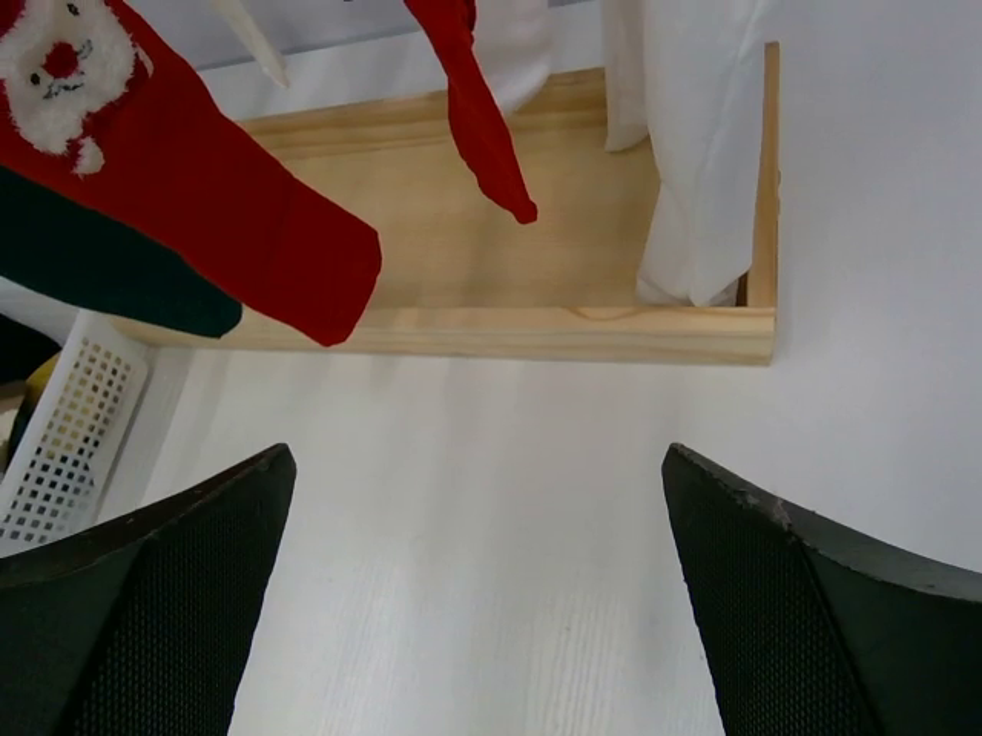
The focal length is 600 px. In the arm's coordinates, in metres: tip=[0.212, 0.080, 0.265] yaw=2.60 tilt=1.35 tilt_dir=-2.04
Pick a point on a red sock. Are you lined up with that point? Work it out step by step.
Red sock: at (111, 121)
Spot straight below the gripper: (617, 586)
Offset right in the image ≈ -0.137 m
Offset up in the image ≈ 0.137 m
Image right, in the arm's axes = (cos(yaw), sin(yaw)) = (cos(2.60), sin(2.60)) = (-0.857, 0.516)
Image up, in the arm's axes = (-sin(yaw), cos(yaw)) = (-0.516, -0.857)
Move = offset right * image right + offset up * image up = -0.137 * (-0.857, 0.516) + 0.137 * (-0.516, -0.857) = (0.047, -0.188) m
New position = tip + move = (0.212, 0.080) + (0.047, -0.188) = (0.259, -0.108) m
Distance to move = sqrt(0.047^2 + (-0.188)^2) = 0.194 m
Lined up (within 0.02 m)? 0.194 >= 0.02, so no
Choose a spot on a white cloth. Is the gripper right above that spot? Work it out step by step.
White cloth: at (683, 60)
Spot straight below the gripper: (617, 586)
Offset right in the image ≈ 0.068 m
Offset up in the image ≈ 0.124 m
Image right, in the arm's axes = (cos(yaw), sin(yaw)) = (cos(2.60), sin(2.60)) = (-0.857, 0.516)
Image up, in the arm's axes = (-sin(yaw), cos(yaw)) = (-0.516, -0.857)
Move = offset right * image right + offset up * image up = 0.068 * (-0.857, 0.516) + 0.124 * (-0.516, -0.857) = (-0.122, -0.071) m
New position = tip + move = (0.212, 0.080) + (-0.122, -0.071) = (0.090, 0.009) m
Distance to move = sqrt((-0.122)^2 + (-0.071)^2) = 0.141 m
Lined up (within 0.02 m)? 0.141 >= 0.02, so no
